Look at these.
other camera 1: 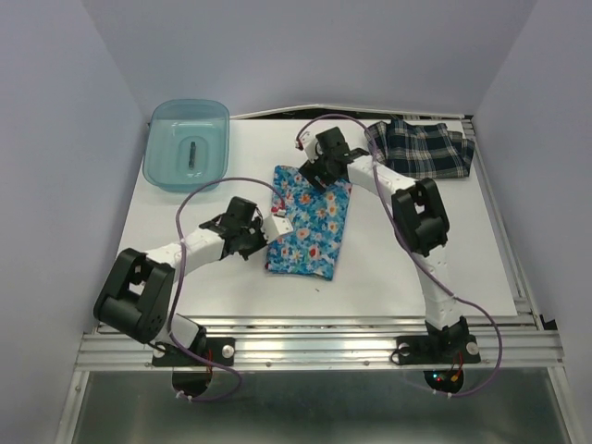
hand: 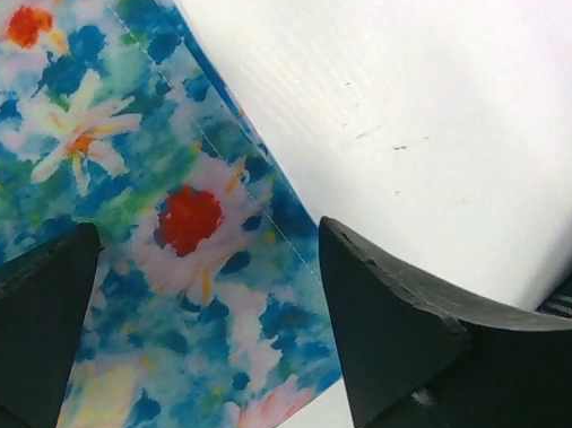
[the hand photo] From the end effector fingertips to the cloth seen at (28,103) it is 69 millimeters.
